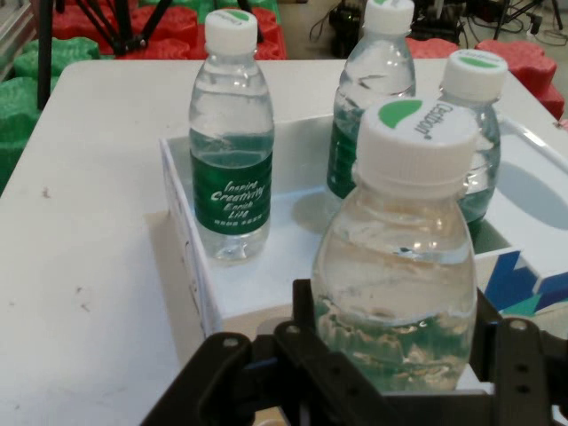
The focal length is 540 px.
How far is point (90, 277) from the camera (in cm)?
42.2
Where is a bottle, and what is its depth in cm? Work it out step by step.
Position in the image: (232, 115)
Edges: (189, 134), (273, 134)
Size in the image = 273 - 189 = 84 px
Physical size ≈ 5.8 cm
Distance = focal length · physical size / size in the image = 540 · 5.8 / 84 = 37.3 cm
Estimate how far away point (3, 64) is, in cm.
84.1
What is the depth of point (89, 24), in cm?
97.1
